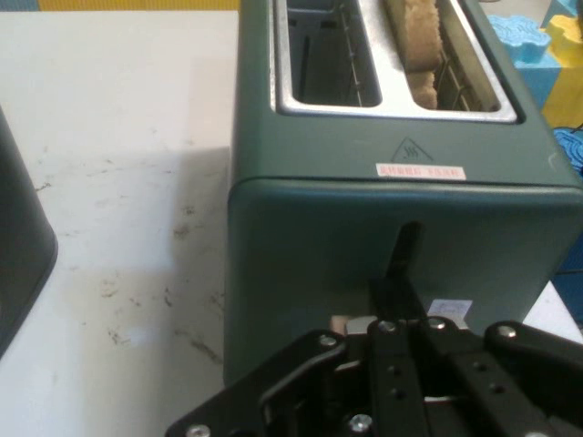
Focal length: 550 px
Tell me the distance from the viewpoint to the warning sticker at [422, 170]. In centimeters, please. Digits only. 18
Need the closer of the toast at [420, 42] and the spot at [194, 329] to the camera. toast at [420, 42]
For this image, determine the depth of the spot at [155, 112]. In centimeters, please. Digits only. 45
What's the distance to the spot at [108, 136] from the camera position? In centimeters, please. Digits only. 43
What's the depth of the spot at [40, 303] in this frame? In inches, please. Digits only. 13
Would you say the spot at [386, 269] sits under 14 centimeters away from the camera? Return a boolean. False
